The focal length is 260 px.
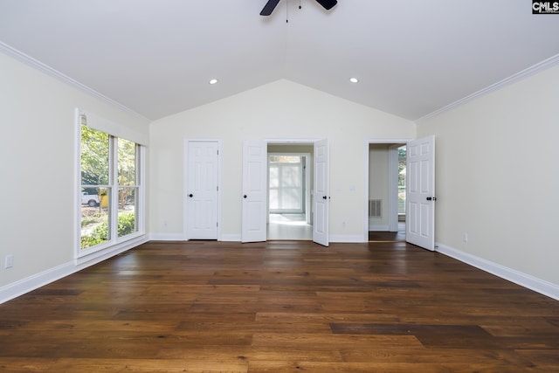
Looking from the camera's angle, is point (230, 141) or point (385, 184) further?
point (385, 184)

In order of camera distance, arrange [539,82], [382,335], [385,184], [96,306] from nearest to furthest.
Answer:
[382,335] < [96,306] < [539,82] < [385,184]

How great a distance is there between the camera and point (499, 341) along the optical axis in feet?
6.57

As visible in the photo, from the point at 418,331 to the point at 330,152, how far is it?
397 centimetres

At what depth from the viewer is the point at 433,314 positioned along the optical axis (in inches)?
94.8

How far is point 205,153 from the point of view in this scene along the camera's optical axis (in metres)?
5.55

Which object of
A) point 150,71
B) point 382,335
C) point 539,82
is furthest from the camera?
point 150,71

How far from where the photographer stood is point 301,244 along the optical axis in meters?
5.35

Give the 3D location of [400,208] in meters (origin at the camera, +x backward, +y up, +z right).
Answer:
(-9.34, -0.77, 4.28)

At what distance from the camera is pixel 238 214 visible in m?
5.54

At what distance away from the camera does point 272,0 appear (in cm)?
249

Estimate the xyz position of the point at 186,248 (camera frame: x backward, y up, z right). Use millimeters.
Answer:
(-4875, -1144, -1717)

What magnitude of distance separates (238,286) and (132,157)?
3.53 metres

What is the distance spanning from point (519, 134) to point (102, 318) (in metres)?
4.93

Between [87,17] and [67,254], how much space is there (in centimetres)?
278

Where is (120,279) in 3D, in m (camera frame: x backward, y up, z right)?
(-3.28, -1.15, -1.97)

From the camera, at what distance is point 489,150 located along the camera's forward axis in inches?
145

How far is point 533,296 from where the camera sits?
282cm

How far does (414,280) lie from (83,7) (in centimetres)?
456

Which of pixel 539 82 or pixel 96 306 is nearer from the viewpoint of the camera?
pixel 96 306

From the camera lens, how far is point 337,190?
5.59 meters

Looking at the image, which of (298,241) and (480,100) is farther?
(298,241)

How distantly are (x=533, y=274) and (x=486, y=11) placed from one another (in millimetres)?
2892
